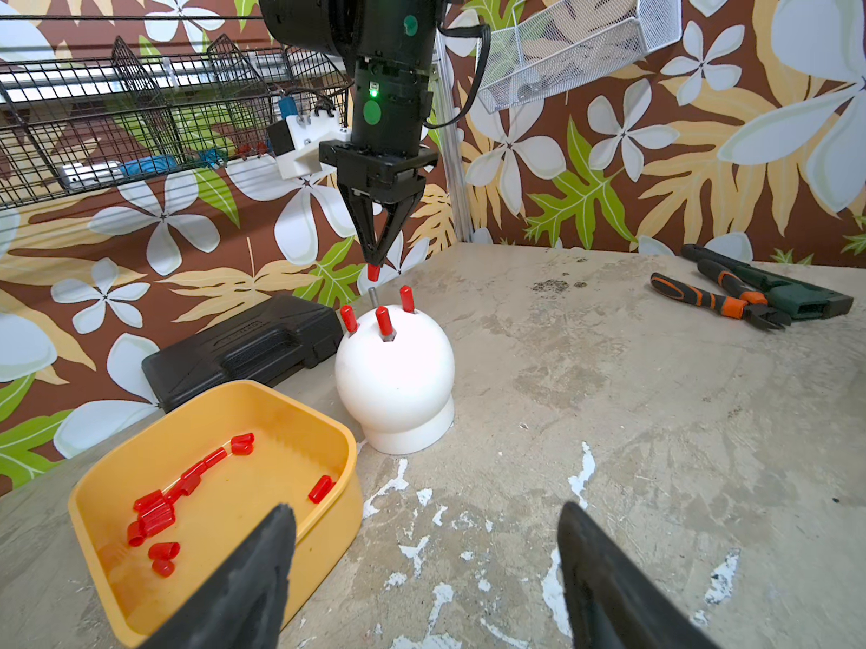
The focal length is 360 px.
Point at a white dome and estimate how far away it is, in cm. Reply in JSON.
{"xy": [396, 371], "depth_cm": 30.8}
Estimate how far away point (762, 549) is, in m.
0.223
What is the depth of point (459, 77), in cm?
80.4
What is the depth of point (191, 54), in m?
0.499
